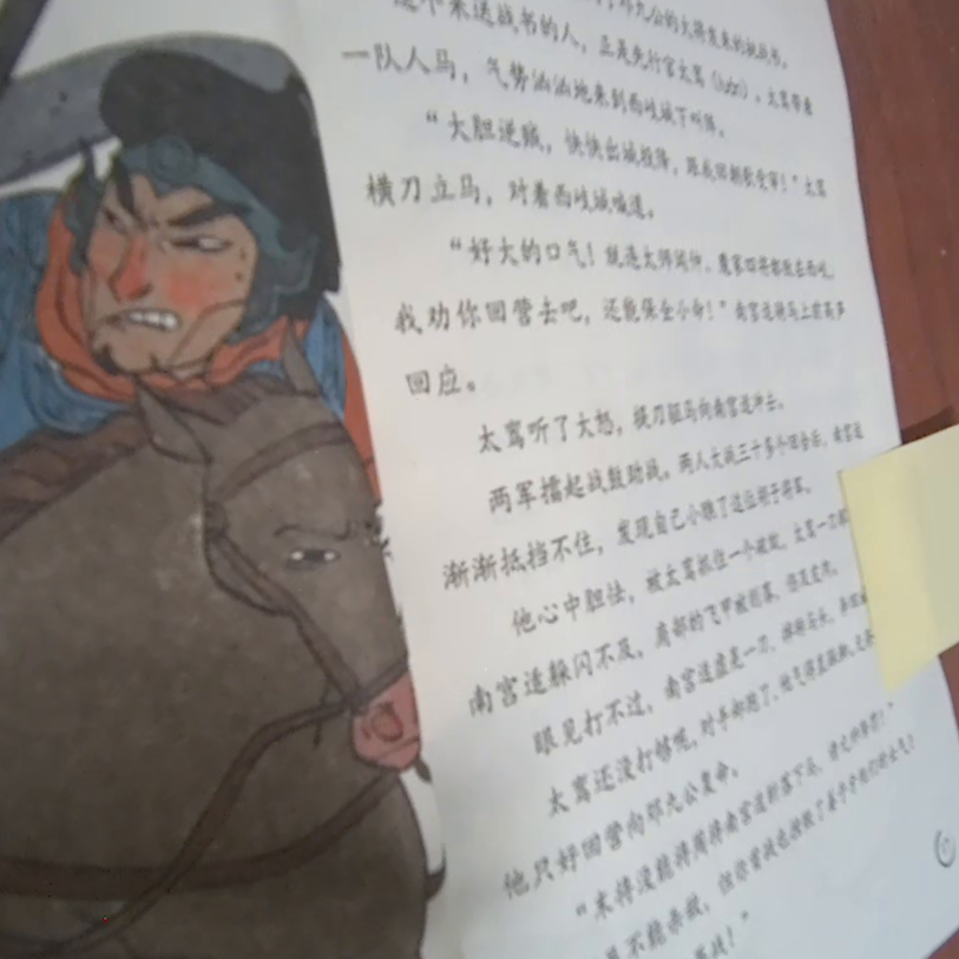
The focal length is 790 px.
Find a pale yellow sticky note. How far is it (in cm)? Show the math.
Location: (926, 492)
Edges: (913, 442), (956, 641)
Size in pixels = sqrt((956 - 913)^2 + (641 - 442)^2) = 204 px
True size: about 5.2 cm
Depth = focal length * true size / size in pixels = 790 * 5.2 / 204 = 20.1 cm
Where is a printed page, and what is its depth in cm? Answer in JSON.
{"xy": [572, 69], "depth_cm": 14.0}
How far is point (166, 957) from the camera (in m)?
0.091
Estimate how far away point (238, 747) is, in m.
0.097
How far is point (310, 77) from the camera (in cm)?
11.0
